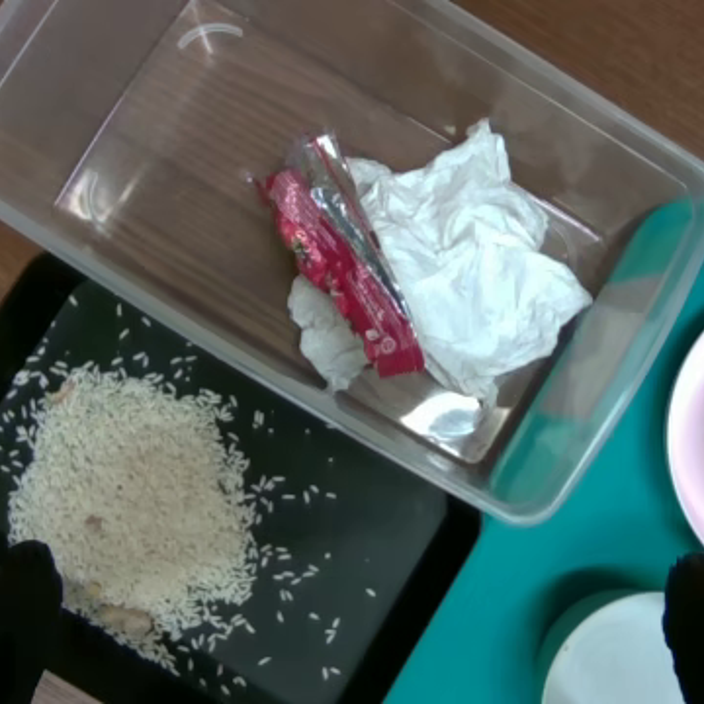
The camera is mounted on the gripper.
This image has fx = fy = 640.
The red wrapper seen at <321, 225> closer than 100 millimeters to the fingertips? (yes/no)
no

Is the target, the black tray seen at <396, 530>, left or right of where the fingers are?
From what I can see, right.

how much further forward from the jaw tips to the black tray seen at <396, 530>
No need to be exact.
Roughly 0.21 meters.

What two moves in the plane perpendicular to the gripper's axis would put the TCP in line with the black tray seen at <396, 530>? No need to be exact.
It's 0.02 meters right and 0.18 meters down in the gripper's frame.

